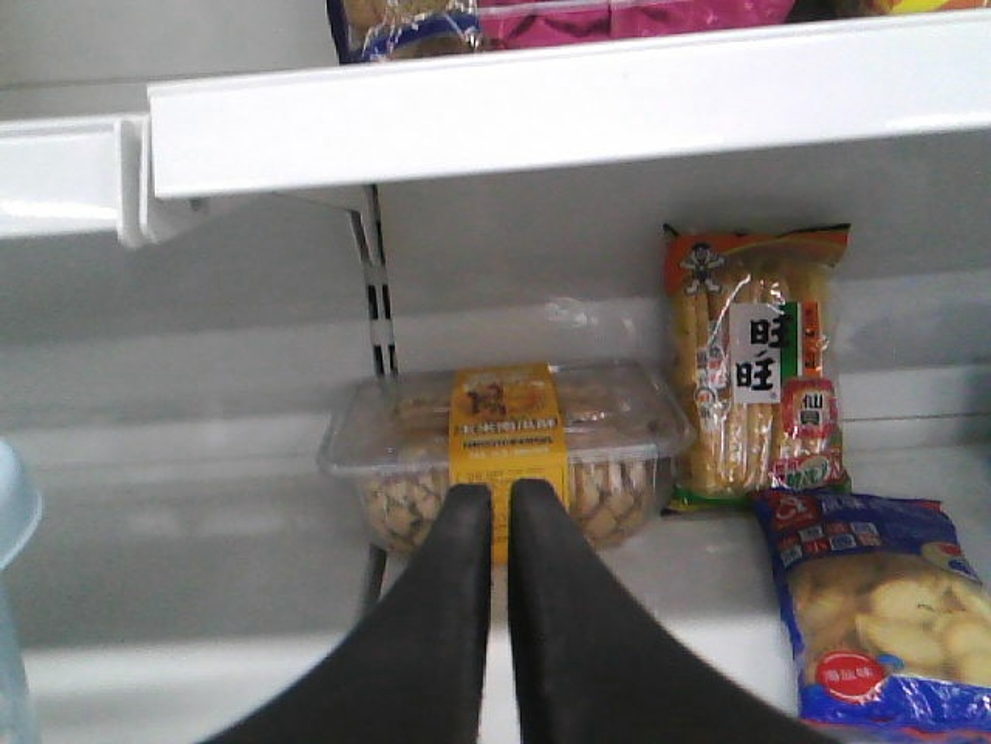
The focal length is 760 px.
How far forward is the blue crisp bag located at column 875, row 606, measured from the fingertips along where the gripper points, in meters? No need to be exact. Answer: approximately 0.22 meters
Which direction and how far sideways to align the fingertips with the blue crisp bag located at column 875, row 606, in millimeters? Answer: right by 196 millimeters
